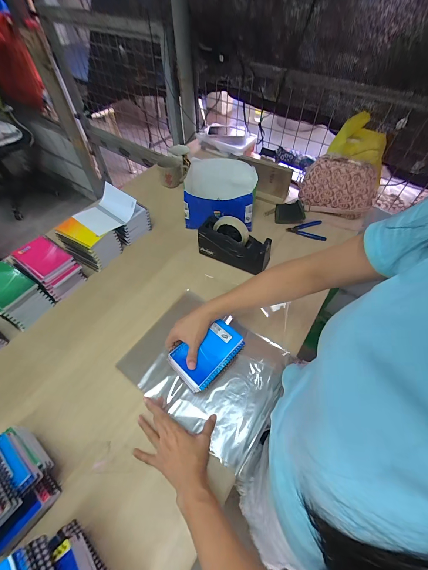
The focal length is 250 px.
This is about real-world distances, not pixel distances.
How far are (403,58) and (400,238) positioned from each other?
3.360 ft

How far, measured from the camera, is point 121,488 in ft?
1.44

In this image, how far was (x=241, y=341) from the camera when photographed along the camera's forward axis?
0.51 m

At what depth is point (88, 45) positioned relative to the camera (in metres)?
1.31

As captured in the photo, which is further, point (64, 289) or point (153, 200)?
point (153, 200)

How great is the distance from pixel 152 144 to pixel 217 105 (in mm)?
615

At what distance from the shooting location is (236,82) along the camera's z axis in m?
1.06

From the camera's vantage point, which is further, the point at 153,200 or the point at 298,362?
the point at 153,200

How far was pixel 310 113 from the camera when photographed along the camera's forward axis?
39.72 inches

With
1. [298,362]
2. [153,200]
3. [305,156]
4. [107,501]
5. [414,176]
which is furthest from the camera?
[305,156]

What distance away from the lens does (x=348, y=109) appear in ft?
2.96

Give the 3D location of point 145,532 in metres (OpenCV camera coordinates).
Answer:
(-0.112, 0.407, 0.407)

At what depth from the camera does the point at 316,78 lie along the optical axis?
0.90m

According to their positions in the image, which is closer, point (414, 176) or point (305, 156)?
point (414, 176)

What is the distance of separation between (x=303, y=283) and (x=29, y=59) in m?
2.52

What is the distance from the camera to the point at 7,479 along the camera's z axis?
1.123 feet

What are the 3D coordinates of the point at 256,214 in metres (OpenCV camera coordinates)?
(0.148, -0.247, 0.862)

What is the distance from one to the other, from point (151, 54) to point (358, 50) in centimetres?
81.4

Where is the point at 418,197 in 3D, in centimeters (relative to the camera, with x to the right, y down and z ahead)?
(79.7, -34.1, 95.6)

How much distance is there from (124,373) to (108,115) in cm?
187.5

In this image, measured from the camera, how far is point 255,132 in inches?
47.37

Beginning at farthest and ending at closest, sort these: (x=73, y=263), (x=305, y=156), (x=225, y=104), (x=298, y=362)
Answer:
(x=225, y=104) > (x=305, y=156) > (x=73, y=263) > (x=298, y=362)

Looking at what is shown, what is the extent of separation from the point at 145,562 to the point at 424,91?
4.505 feet
